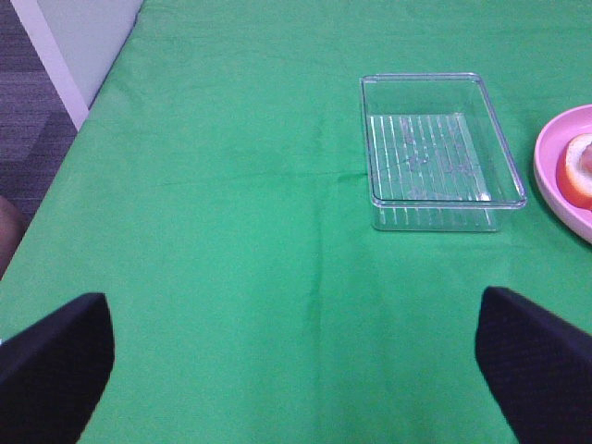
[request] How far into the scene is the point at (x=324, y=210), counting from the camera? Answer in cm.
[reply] 45.6 cm
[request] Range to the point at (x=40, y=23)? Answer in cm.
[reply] 49.9 cm
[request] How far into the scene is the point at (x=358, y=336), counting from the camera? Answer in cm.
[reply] 37.4 cm
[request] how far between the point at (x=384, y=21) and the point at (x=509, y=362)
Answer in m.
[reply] 0.657 m
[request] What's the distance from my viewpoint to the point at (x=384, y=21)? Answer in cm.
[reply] 68.2 cm
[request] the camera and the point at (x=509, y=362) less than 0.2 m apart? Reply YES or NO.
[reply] YES
